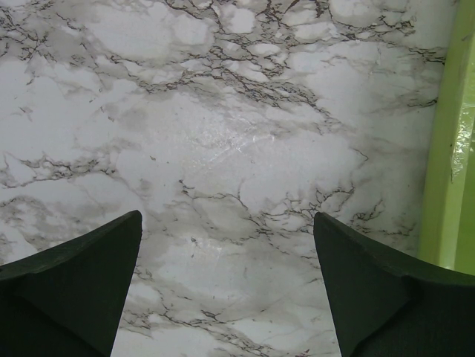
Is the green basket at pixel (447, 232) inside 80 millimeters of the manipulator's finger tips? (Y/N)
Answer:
N
